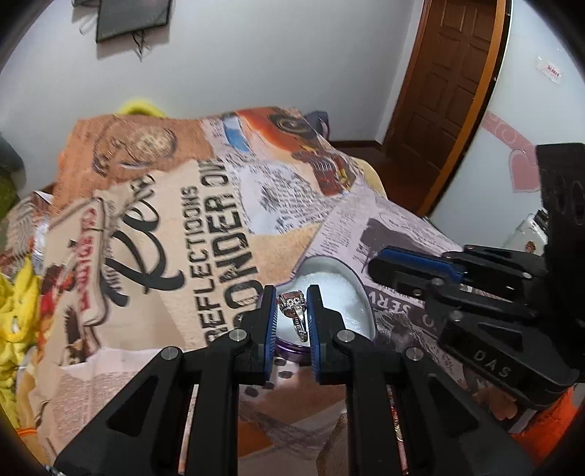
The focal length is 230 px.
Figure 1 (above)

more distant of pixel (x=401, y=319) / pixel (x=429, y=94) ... pixel (x=429, y=94)
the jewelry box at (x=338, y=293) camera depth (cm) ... 20.0
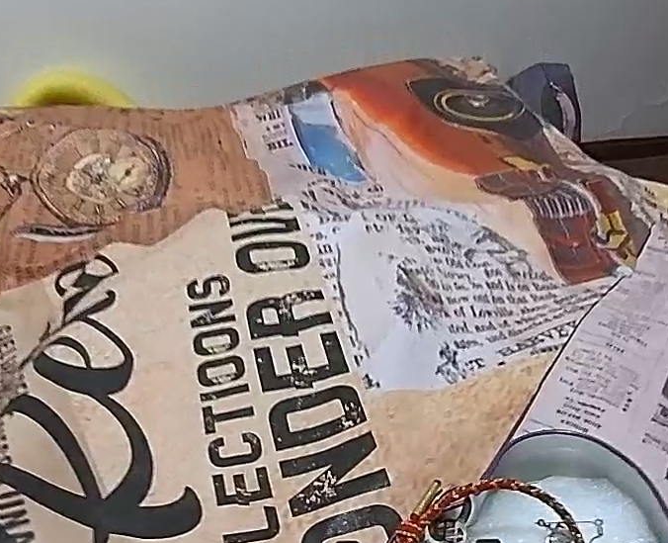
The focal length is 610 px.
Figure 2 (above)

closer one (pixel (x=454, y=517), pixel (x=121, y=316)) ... pixel (x=454, y=517)
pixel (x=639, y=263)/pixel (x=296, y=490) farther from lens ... pixel (x=639, y=263)
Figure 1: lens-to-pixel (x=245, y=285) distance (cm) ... 22.0
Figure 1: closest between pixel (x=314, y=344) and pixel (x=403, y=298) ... pixel (x=314, y=344)
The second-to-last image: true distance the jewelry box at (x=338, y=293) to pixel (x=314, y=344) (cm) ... 12.9
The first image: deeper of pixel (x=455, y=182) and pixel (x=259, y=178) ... pixel (x=455, y=182)
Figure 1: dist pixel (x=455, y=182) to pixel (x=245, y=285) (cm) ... 123.9
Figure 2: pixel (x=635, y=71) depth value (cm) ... 170.6
